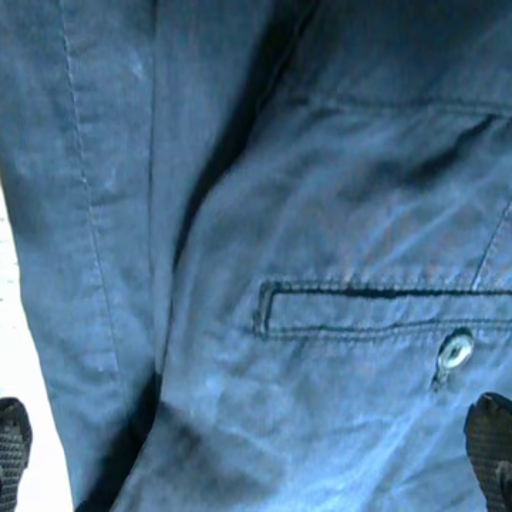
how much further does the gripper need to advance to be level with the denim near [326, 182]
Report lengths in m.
Measured along the approach axis, the fingertips are short of the denim near [326, 182] by 0.072 meters.

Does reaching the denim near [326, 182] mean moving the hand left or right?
With respect to the fingers, the denim near [326, 182] is located on the right.

